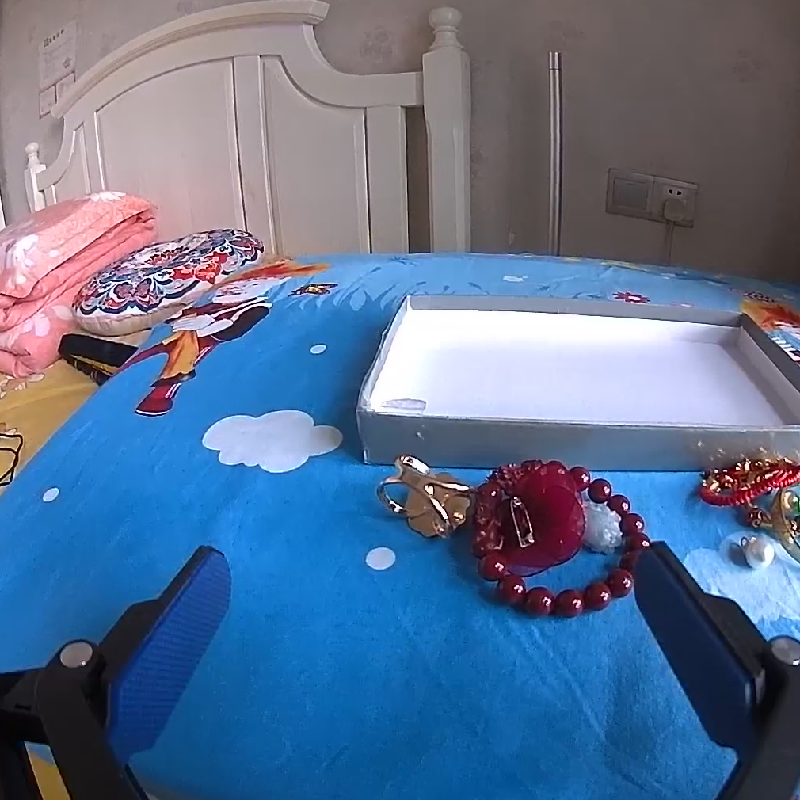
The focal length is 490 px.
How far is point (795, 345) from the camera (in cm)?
37.6
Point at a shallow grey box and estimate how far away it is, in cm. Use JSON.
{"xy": [472, 380], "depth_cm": 31.8}
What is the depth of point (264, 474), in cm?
24.9
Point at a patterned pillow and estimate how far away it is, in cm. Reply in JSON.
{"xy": [146, 287], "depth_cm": 64.9}
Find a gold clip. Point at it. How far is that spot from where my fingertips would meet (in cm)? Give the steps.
Where the fingertips would meet: at (432, 541), depth ≈ 13.1 cm
Gold clip: at (436, 505), depth ≈ 21.0 cm
Ahead = object depth - fingertip depth = 21.0 - 13.1 = 7.9 cm
Right of the fingertips ≈ 0.2 cm
Down from the fingertips ≈ 0.5 cm
Total distance = √(ahead² + right² + down²) = √(7.9² + 0.2² + 0.5²) = 7.9 cm
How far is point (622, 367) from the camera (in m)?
0.328
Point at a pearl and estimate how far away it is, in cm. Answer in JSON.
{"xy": [758, 551], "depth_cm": 17.6}
